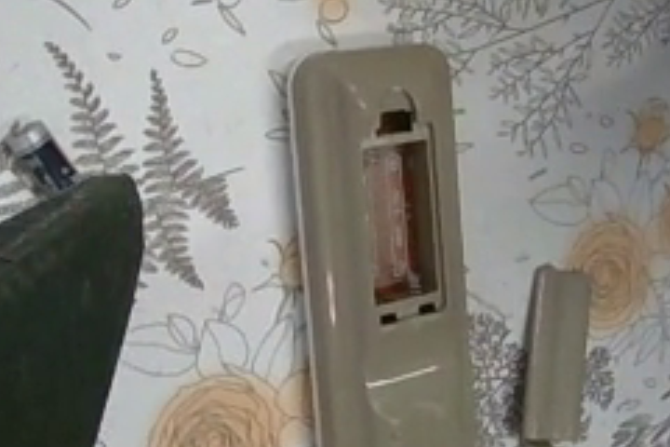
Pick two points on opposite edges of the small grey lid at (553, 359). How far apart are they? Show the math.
Actual span ≈ 5.7 cm
Endpoints: (546, 444), (562, 269)
Apparent span = √((562 - 546)² + (444 - 269)²) = 176 px
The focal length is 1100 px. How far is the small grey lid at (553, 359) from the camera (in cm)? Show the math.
Distance from the camera = focal length × actual span / apparent span = 1100 × 5.7 / 176 = 35.6 cm
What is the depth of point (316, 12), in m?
0.319
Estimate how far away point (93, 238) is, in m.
0.133
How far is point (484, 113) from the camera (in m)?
0.353
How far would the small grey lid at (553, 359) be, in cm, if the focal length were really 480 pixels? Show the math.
Distance from the camera = focal length × actual span / apparent span = 480 × 5.7 / 176 = 15.5 cm
